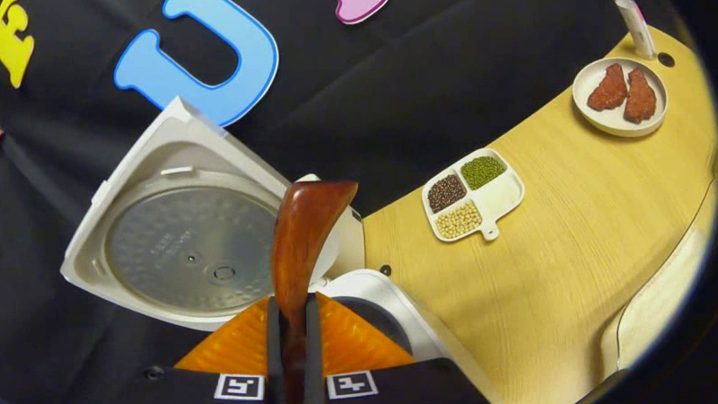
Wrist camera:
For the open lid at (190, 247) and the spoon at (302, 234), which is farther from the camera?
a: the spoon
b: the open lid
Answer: b: the open lid
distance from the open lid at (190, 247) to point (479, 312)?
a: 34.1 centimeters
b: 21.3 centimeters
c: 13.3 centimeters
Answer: a: 34.1 centimeters
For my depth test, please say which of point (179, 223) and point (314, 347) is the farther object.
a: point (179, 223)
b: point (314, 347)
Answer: a: point (179, 223)
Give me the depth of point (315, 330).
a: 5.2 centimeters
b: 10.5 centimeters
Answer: b: 10.5 centimeters
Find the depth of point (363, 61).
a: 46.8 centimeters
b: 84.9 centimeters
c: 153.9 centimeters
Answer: a: 46.8 centimeters
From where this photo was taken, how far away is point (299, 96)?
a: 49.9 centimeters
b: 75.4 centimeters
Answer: a: 49.9 centimeters
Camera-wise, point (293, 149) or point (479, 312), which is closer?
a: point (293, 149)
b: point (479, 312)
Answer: b: point (479, 312)
